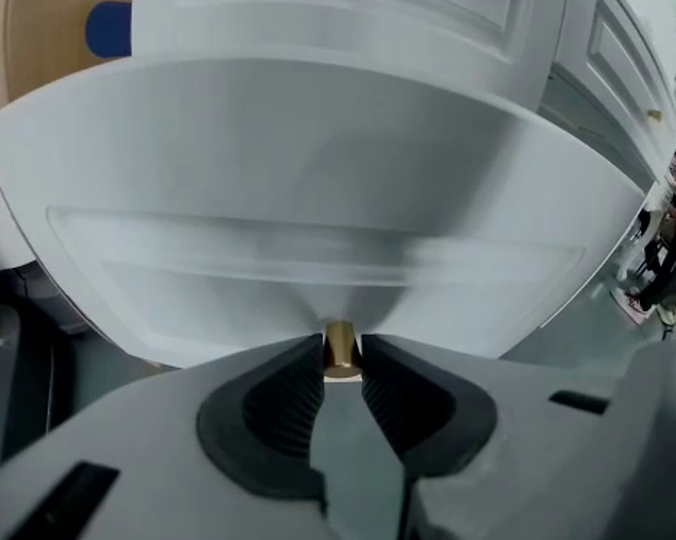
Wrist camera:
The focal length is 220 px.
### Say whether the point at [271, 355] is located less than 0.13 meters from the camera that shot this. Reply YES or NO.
YES.

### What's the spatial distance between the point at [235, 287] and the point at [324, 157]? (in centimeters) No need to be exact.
8 centimeters.

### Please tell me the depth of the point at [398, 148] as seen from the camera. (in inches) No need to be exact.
3 inches.

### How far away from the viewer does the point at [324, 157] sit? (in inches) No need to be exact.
3 inches.

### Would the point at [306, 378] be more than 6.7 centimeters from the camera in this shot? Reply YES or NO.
YES.

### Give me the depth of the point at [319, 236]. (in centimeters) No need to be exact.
9 centimeters.

